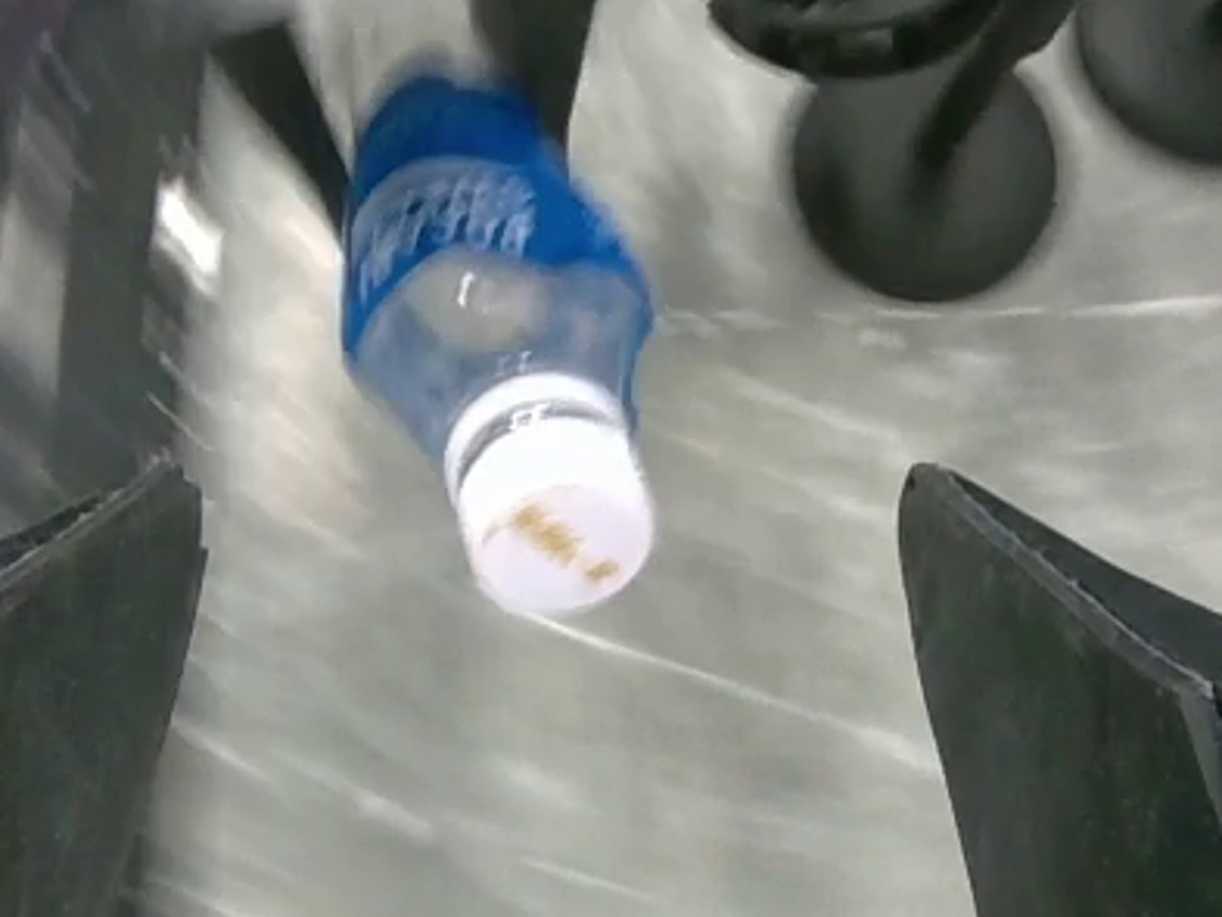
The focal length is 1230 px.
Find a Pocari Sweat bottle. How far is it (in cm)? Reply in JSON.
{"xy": [495, 303], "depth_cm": 20.9}
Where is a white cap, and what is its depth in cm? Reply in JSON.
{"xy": [551, 505], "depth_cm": 18.6}
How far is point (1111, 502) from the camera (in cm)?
44.6
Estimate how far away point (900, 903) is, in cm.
40.8
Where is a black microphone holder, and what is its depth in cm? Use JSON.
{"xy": [925, 163], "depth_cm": 46.0}
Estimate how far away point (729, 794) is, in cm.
41.7
